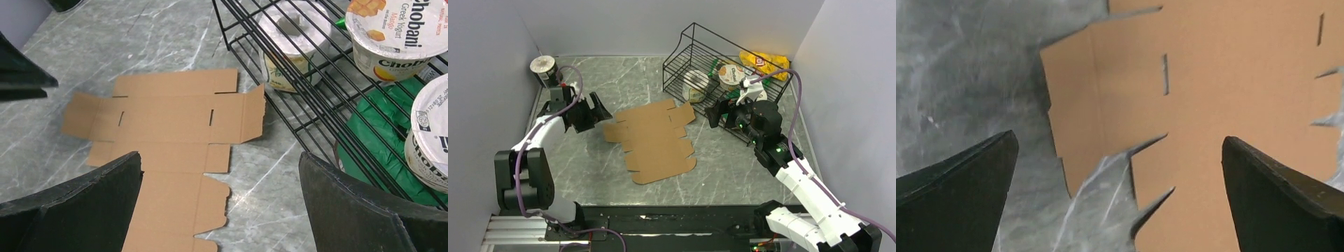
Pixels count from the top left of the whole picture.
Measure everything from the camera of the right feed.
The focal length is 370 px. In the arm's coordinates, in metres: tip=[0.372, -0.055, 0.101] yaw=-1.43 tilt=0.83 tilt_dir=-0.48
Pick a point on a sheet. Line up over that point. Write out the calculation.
Sheet: pixel (1236, 59)
Where the gripper would land: (1046, 98)
Offset right in the picture ≈ 0.155 m
Offset up in the picture ≈ 0.013 m
Picture right, in the arm's axes = (cos(yaw), sin(yaw)) = (cos(-1.43), sin(-1.43)) = (0.140, -0.990)
Picture up, in the arm's axes = (-sin(yaw), cos(yaw)) = (0.990, 0.140)
Move = offset right × picture right + offset up × picture up = 0.155 × (0.140, -0.990) + 0.013 × (0.990, 0.140) = (0.035, -0.152) m
Goal = tip + move = (0.372, -0.055) + (0.035, -0.152) = (0.407, -0.207) m
Length of the move = √(0.035² + (-0.152)²) = 0.156 m
Lined up to begin with (within 0.02 m)? 0.156 ≥ 0.02, so no
